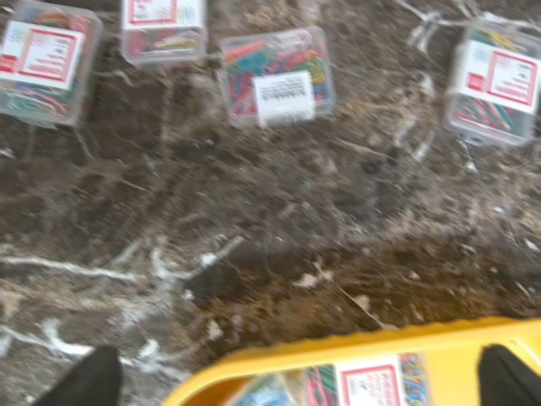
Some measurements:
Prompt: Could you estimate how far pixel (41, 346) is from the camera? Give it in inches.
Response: 9.6

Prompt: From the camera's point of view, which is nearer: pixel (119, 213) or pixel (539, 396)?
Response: pixel (539, 396)

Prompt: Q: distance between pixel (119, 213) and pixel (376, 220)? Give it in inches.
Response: 6.5

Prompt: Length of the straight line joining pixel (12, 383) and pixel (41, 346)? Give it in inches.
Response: 0.9

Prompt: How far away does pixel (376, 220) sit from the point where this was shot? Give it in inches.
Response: 9.5

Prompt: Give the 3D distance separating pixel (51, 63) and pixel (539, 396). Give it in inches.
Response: 10.5

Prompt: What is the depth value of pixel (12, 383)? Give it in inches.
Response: 9.5

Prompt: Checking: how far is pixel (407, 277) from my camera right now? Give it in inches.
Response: 9.4

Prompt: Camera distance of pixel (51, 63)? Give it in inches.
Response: 9.0

